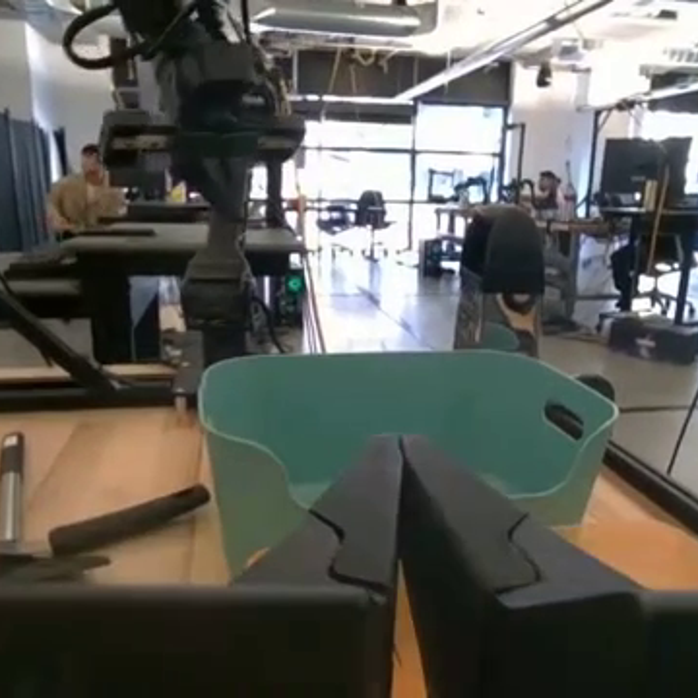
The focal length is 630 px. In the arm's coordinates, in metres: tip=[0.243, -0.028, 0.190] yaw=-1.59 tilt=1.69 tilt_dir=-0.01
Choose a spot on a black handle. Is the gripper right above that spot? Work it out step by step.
Black handle: at (82, 536)
Spot straight below the gripper: below the image
Error right in the image ≈ -0.195 m
Error up in the image ≈ 0.302 m
Image right, in the arm's axes = (cos(yaw), sin(yaw)) = (cos(-1.59), sin(-1.59)) = (-0.019, -1.000)
Image up, in the arm's axes = (-sin(yaw), cos(yaw)) = (1.000, -0.019)
Move = error right · image right + error up · image up = -0.195 · (-0.019, -1.000) + 0.302 · (1.000, -0.019) = (0.306, 0.189) m
Target = tip + move = (0.243, -0.028) + (0.306, 0.189) = (0.549, 0.161) m
Distance to move = √(0.306² + 0.189²) = 0.360 m
Lined up (within 0.02 m)? 0.360 ≥ 0.02, so no
